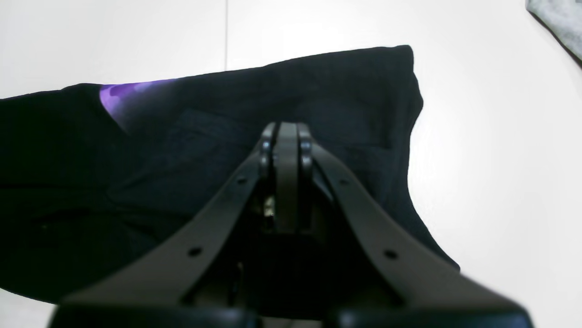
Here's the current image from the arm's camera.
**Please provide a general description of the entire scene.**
A piece of black fabric with a purple patch near its upper left lies rumpled on a plain white surface. The dark gripper extends into view from the bottom of the image, over the fabric. Part of a grey, textured item is visible in the upper right corner.

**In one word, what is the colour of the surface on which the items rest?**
White

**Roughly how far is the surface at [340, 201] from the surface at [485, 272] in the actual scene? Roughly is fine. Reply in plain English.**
Measured point to point, the surface at [340, 201] and the surface at [485, 272] are 194mm apart.

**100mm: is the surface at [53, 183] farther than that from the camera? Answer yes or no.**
yes

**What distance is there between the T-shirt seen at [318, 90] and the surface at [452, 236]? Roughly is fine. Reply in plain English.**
From the T-shirt seen at [318, 90] to the surface at [452, 236] it is 155mm.

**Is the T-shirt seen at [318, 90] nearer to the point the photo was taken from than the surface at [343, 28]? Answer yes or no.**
yes

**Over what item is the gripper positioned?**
A piece of black fabric

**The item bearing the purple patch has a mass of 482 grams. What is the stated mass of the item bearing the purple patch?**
482 grams

